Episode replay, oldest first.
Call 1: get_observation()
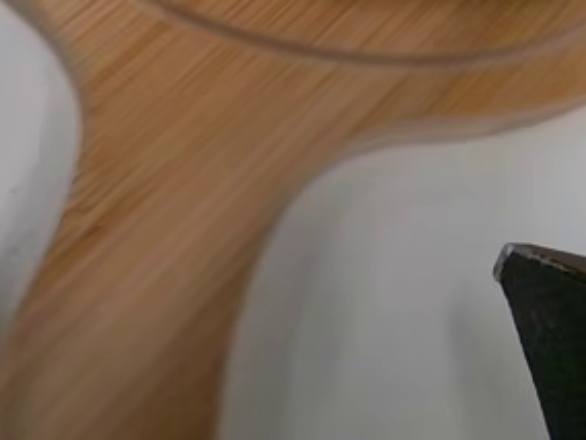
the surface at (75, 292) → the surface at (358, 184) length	5.3 centimeters.
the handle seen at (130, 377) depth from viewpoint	11.1 centimeters.
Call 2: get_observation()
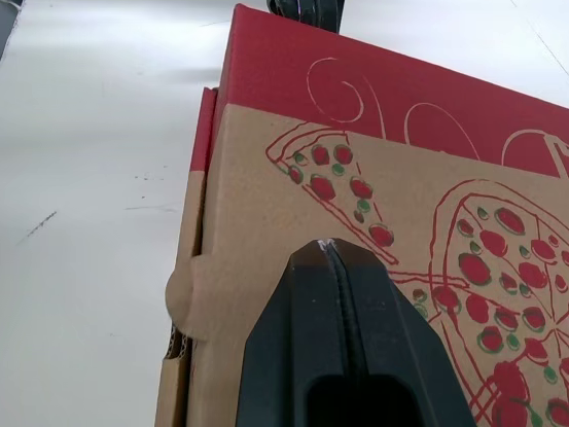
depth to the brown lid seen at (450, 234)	12.2 centimeters.
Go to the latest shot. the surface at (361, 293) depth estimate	7.1 centimeters.
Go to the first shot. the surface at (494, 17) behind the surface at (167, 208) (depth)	2.6 centimeters.
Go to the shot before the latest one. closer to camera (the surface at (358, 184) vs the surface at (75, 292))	The surface at (75, 292).
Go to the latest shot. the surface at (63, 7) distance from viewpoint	26.5 centimeters.
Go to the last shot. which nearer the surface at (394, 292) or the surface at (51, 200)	The surface at (394, 292).
